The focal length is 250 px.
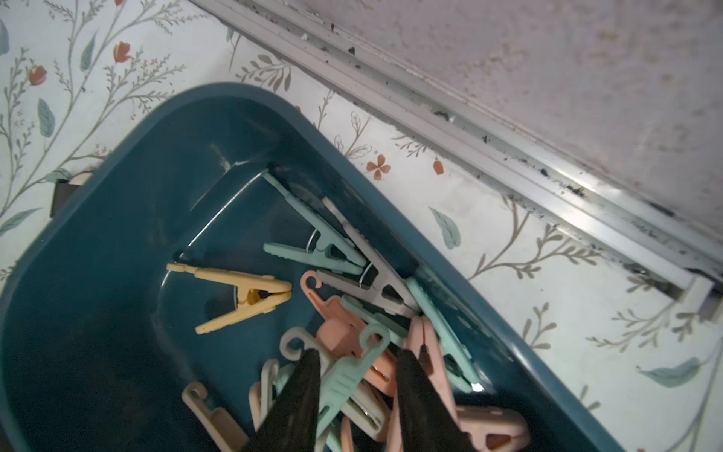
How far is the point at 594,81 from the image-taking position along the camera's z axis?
0.444 ft

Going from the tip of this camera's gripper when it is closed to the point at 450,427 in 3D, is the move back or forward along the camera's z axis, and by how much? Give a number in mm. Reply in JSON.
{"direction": "back", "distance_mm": 33}

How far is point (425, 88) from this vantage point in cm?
20.5

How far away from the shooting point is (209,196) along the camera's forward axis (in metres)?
0.150

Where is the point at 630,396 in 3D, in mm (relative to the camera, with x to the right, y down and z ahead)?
(141, 85, 131)

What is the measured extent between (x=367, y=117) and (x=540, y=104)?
116 mm

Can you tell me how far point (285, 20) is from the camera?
229 millimetres

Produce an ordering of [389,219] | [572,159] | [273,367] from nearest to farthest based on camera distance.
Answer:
[389,219] → [273,367] → [572,159]

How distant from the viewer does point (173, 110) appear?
0.100 metres

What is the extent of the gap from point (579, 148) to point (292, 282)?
0.217 metres

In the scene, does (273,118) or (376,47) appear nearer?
(273,118)

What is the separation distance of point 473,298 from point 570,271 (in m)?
0.097

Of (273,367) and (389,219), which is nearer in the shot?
(389,219)

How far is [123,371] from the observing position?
0.439ft

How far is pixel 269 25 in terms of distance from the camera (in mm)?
226

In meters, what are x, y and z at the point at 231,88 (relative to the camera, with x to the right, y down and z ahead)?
(-0.050, -0.048, 0.099)

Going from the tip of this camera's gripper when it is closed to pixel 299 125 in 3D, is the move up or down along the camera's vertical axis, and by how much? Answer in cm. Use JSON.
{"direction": "up", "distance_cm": 8.3}

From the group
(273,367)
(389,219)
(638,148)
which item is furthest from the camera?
(638,148)

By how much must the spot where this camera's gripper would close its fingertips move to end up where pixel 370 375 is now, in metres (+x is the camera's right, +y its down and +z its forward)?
(0.005, 0.020, 0.029)

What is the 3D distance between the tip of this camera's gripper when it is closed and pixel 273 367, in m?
0.062

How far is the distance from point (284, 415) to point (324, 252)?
0.080 metres

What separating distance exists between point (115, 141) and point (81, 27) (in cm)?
9.4

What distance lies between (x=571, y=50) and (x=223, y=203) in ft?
0.683

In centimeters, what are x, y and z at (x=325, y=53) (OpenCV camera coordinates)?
(-2.9, -13.6, 22.0)

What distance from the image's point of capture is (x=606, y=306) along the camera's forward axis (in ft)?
0.444

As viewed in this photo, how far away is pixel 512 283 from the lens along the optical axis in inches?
5.56

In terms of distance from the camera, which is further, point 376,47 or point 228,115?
point 376,47
